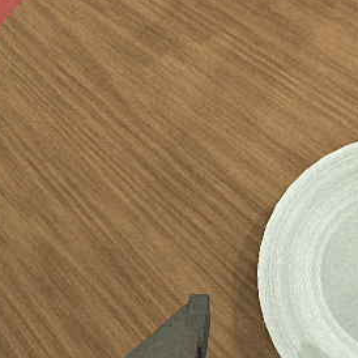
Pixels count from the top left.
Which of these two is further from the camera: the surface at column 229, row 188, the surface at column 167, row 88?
the surface at column 167, row 88
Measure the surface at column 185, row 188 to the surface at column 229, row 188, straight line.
0.031m
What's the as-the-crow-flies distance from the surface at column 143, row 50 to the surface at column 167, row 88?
0.042m
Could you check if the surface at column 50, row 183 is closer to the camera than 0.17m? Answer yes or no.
no
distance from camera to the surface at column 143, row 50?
0.286m
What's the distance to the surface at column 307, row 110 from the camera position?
0.214m
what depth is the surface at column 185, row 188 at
0.235m
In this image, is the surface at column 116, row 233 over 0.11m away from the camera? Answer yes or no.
yes
